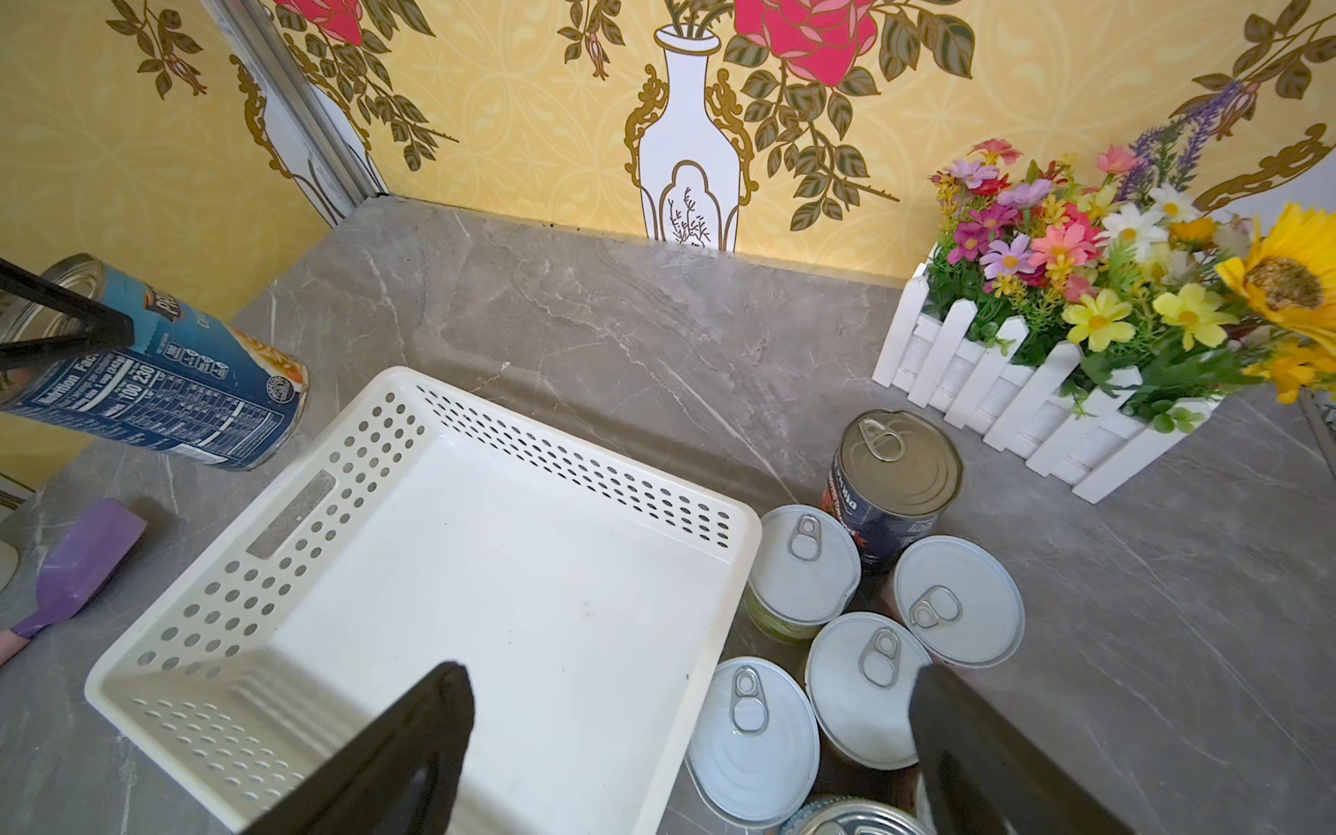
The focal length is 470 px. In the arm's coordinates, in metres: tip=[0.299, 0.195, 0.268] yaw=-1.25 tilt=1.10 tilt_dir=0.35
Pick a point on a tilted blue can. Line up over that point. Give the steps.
Tilted blue can: pixel (180, 389)
Spot straight below the gripper: (706, 755)
Error right in the image ≈ -0.284 m
Error up in the image ≈ 0.150 m
Image right, in the arm's axes = (cos(yaw), sin(yaw)) = (cos(-1.25), sin(-1.25)) = (0.315, -0.949)
Image up, in the arm's axes = (-sin(yaw), cos(yaw)) = (0.949, 0.315)
Move = error right × image right + error up × image up = -0.284 × (0.315, -0.949) + 0.150 × (0.949, 0.315) = (0.053, 0.317) m
New position = tip + move = (0.299, 0.195) + (0.053, 0.317) = (0.352, 0.512) m
Length of the move = √(0.053² + 0.317²) = 0.321 m
Lined up already (within 0.02 m)? 0.321 ≥ 0.02, so no
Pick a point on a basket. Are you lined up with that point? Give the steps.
Basket: pixel (578, 473)
Spot straight below the gripper: (706, 755)
Error right in the image ≈ -0.100 m
Error up in the image ≈ 0.182 m
Image right, in the arm's axes = (cos(yaw), sin(yaw)) = (cos(-1.25), sin(-1.25)) = (0.315, -0.949)
Image up, in the arm's axes = (-sin(yaw), cos(yaw)) = (0.949, 0.315)
Move = error right × image right + error up × image up = -0.100 × (0.315, -0.949) + 0.182 × (0.949, 0.315) = (0.141, 0.152) m
New position = tip + move = (0.299, 0.195) + (0.141, 0.152) = (0.440, 0.347) m
Length of the move = √(0.141² + 0.152²) = 0.207 m
Lined up (within 0.02 m)? 0.207 ≥ 0.02, so no
